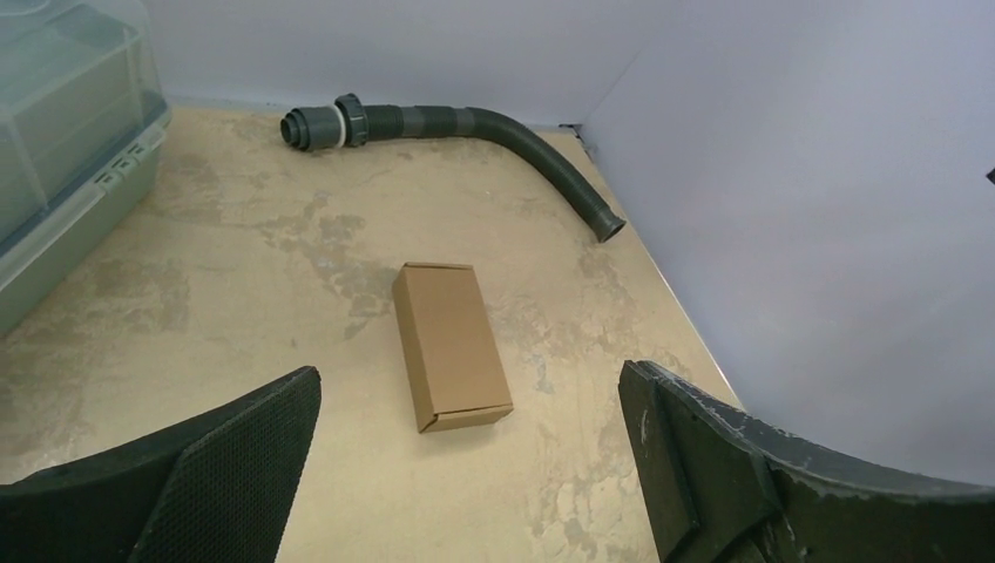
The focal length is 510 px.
On which side, left or right, of the fingers is the box seen at [461, 395]?
left
How much approach distance remains between the fingertips and the box seen at [461, 395]? Measure in mm. Just the number.
179
